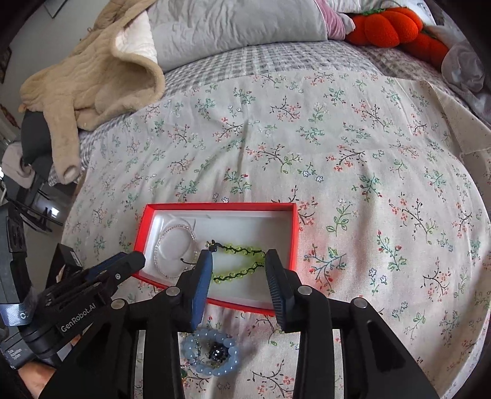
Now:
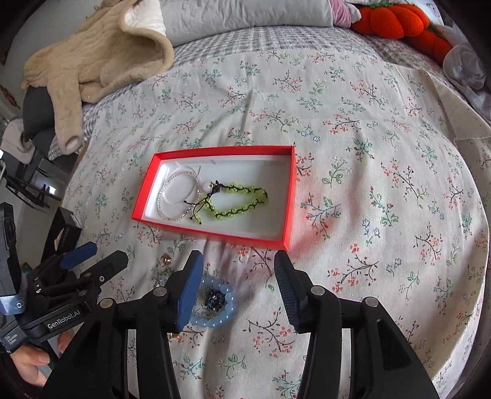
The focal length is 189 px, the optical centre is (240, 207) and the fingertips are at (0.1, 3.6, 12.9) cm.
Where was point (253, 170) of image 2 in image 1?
[252, 227]
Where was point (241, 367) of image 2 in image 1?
out of view
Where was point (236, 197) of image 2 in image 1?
[234, 258]
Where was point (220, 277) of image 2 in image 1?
[223, 330]
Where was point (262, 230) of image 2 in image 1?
[262, 296]
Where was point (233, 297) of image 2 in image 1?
[237, 351]
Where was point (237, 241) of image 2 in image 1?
[237, 307]
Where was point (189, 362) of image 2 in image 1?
out of view
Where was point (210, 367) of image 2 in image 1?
out of view
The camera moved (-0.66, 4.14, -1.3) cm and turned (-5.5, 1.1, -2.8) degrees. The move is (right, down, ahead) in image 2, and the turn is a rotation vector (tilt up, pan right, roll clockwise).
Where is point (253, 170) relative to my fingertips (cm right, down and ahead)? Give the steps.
In image 1: (252, 227)
Lens distortion: small
With the camera's turn undone = (252, 227) rotated by (5.5, -1.1, 2.8) degrees = (248, 209)
Parallax in y = 209 - 170 = 39 px
Pixels from centre = 209 - 207 = 2 px
Depth = (focal length × move down - pixels from centre × move ahead) / parallax = (189 × 4.14 - 2 × (-1.3)) / 39 = (782.46 - (-2.6)) / 39 = 785.06 / 39 = 20.1 cm
Right of the camera = (x - centre x) × depth / focal length = (253 - 240) × 20.1 / 189 = 1.4 cm
Down from the camera = (y - centre y) × depth / focal length = (170 - 207) × 20.1 / 189 = -3.9 cm
Offset = (right, down, depth) - fingertips = (1.4, -3.9, 20.1) - (0.1, 3.6, 12.9) = (1.3, -7.5, 7.2) cm
Would closing now pinch that exact spot? no
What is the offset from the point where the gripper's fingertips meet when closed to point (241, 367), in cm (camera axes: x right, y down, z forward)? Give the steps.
In image 1: out of view, so can't triangulate
Depth ≈ 14.6 cm
Right of the camera ≈ 0.1 cm
Down from the camera ≈ 16.9 cm
Offset = (right, down, depth) - fingertips = (0.1, 16.9, 14.6) - (0.1, 3.6, 12.9) = (0.0, 13.3, 1.7) cm
Would closing now pinch that exact spot? no
